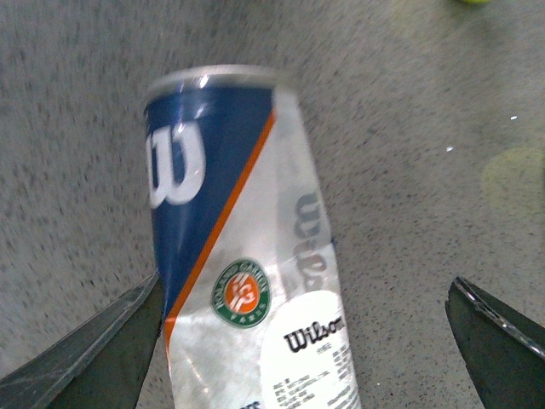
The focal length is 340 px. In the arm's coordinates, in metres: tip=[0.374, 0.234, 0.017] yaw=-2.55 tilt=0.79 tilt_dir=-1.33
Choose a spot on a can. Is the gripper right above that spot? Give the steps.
Can: pixel (256, 336)
Spot straight below the gripper: (265, 282)
Offset right in the picture ≈ -0.002 m
Offset up in the picture ≈ -0.019 m
Picture right, in the arm's axes = (cos(yaw), sin(yaw)) = (cos(-2.55), sin(-2.55)) = (-0.830, -0.558)
Picture up, in the arm's axes = (-sin(yaw), cos(yaw)) = (0.558, -0.830)
Move = offset right × picture right + offset up × picture up = -0.002 × (-0.830, -0.558) + (-0.019) × (0.558, -0.830) = (-0.009, 0.017) m
Goal = tip + move = (0.374, 0.234) + (-0.009, 0.017) = (0.365, 0.251) m
Length of the move = √((-0.009)² + 0.017²) = 0.019 m
Lined up (within 0.02 m)? 0.019 < 0.02, so yes
